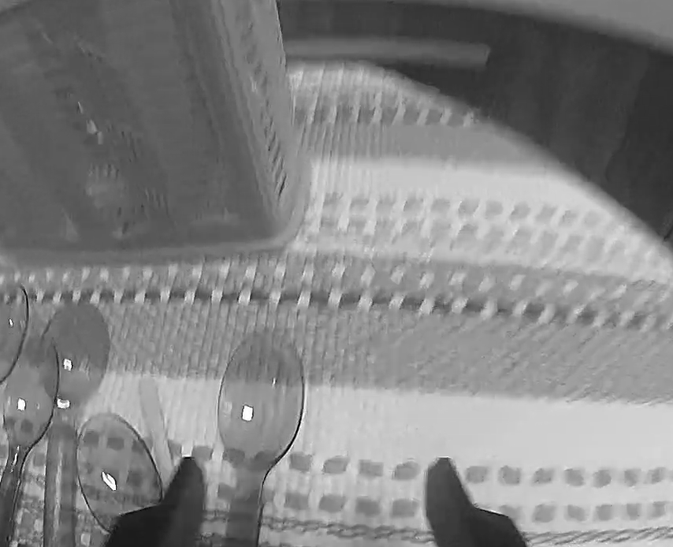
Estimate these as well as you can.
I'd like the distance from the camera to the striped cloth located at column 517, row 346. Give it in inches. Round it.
8
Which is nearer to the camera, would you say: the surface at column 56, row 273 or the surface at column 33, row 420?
surface at column 33, row 420
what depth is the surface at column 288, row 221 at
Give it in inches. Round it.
9
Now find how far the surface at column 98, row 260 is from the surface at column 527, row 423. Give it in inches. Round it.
9
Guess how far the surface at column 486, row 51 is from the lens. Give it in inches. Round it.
12
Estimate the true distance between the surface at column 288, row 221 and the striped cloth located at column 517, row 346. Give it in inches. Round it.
5
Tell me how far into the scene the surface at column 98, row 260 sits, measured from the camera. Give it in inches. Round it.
9
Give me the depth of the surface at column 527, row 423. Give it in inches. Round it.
7
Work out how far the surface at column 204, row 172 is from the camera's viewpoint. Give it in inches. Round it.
8
